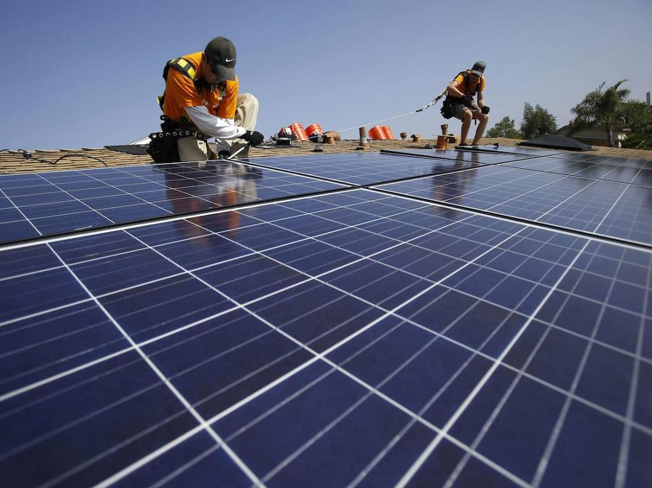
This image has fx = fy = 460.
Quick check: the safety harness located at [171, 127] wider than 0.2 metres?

yes

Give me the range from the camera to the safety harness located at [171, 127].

3.46 metres

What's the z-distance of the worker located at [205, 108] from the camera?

3.24 metres

